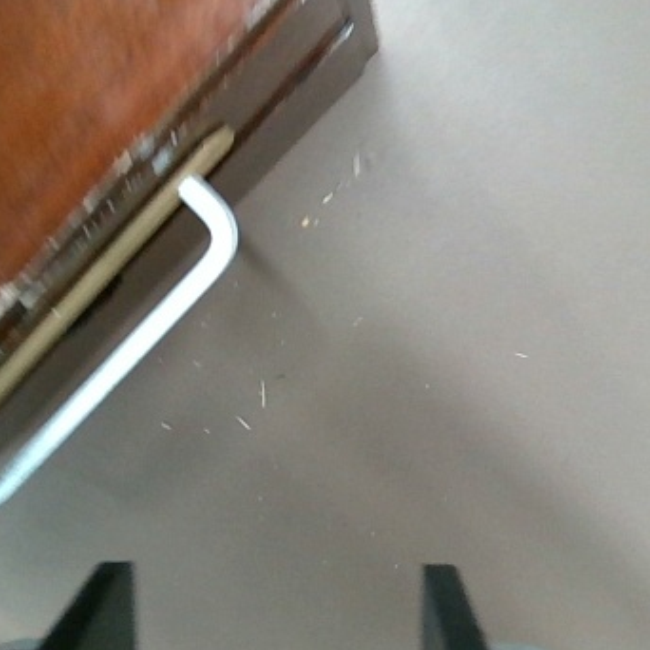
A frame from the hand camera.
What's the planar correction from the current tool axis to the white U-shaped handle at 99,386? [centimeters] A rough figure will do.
The gripper should go 7 cm to the left and 3 cm up.
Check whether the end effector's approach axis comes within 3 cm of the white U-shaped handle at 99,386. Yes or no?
no
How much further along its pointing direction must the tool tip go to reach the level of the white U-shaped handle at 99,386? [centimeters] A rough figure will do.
11 cm more.
